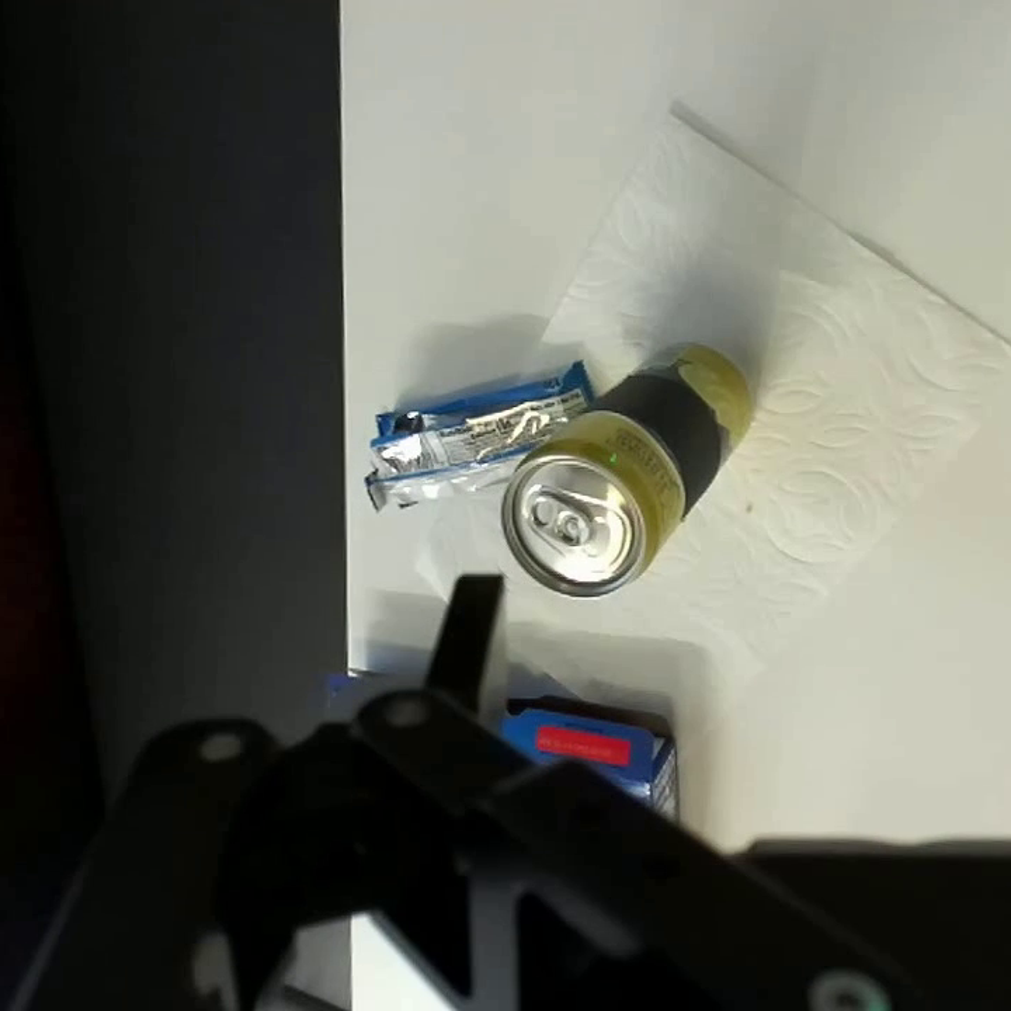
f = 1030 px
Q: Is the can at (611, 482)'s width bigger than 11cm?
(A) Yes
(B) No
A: B
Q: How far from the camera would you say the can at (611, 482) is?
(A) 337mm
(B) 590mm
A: A
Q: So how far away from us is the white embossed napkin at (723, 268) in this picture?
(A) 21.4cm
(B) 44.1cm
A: B
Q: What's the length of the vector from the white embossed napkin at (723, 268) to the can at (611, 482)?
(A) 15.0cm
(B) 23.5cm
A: A
